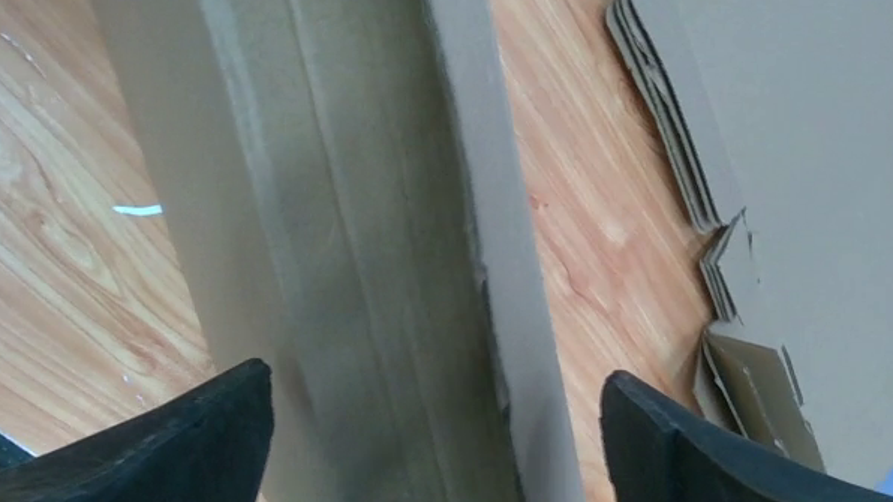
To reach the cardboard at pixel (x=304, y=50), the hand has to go left.
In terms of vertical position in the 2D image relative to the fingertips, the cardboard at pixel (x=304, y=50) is further up.
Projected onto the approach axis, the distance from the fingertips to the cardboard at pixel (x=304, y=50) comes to 3.7 cm.
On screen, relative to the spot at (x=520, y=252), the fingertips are lower.
